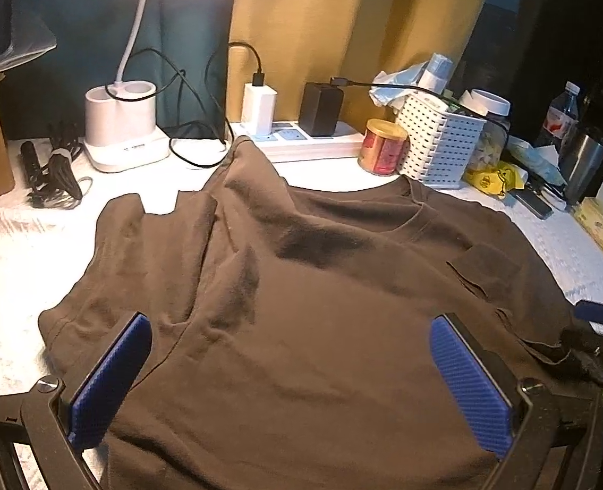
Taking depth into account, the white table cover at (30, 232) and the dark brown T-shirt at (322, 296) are 26.1 cm apart.
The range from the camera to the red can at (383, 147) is 39.1 cm.
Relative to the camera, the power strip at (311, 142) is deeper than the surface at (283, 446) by 23.6 cm.
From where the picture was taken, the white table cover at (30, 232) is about 21.4 cm away.
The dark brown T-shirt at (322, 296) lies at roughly 24.7 cm from the camera.
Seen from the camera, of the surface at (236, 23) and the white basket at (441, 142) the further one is the white basket at (441, 142).
